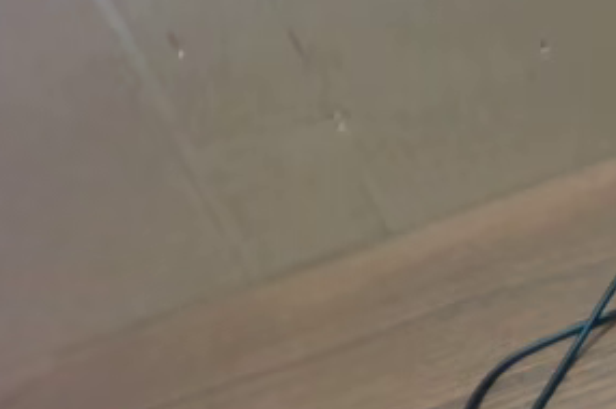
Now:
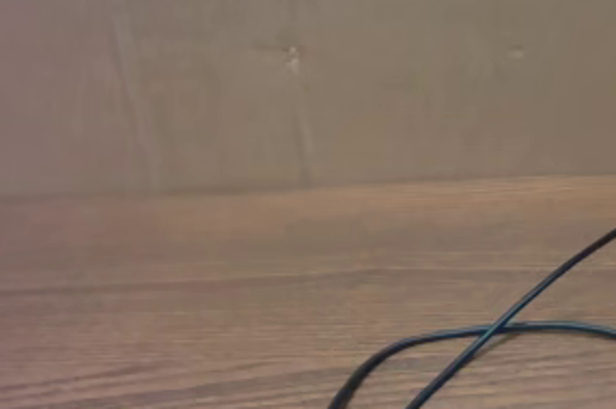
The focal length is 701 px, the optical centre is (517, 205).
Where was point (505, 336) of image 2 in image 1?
[604, 327]
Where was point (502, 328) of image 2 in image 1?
[599, 319]
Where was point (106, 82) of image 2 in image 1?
[186, 196]
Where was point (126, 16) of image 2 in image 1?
[184, 132]
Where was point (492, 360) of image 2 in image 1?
[596, 354]
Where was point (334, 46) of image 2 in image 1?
[372, 99]
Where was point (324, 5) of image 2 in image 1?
[351, 64]
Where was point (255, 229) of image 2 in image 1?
[350, 290]
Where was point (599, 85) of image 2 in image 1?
out of view
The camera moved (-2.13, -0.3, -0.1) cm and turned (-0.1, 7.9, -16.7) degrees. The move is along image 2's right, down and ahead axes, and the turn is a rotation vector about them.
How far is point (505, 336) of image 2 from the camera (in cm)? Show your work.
Match in image 1: (604, 327)
Lens distortion: small
Corrected for the turn = (604, 327) rotated by (0.1, -7.9, 16.7) degrees = (470, 331)
Disparity in x = 470 - 505 = -35 px
Pixels from centre = 470 - 517 = -47 px
Depth = (focal length · move right - pixels from centre · move ahead) / disparity = (701 · (-2.13) - (-47) · (-0.1)) / (-35) = (-1493.13 - 4.7) / (-35) = -1497.83 / (-35) = 42.8 cm
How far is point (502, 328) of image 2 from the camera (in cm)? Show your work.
Match in image 1: (599, 319)
Lens distortion: small
Corrected for the turn = (599, 319) rotated by (0.1, -7.9, 16.7) degrees = (467, 322)
Disparity in x = 467 - 502 = -35 px
Pixels from centre = 467 - 517 = -50 px
Depth = (focal length · move right - pixels from centre · move ahead) / disparity = (701 · (-2.13) - (-50) · (-0.1)) / (-35) = (-1493.13 - 5) / (-35) = -1498.13 / (-35) = 42.8 cm
